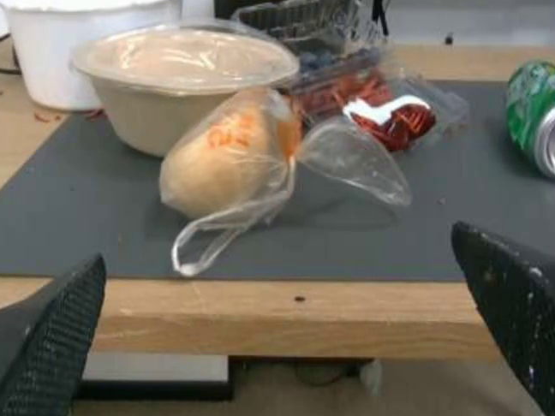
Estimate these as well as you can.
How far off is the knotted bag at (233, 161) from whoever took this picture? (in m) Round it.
Roughly 0.27 metres
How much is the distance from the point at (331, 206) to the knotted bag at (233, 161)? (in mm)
Roughly 96 millimetres
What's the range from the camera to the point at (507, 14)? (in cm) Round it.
Roughly 286 centimetres
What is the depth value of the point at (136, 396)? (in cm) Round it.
Roughly 115 centimetres
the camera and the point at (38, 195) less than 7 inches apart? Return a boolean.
False
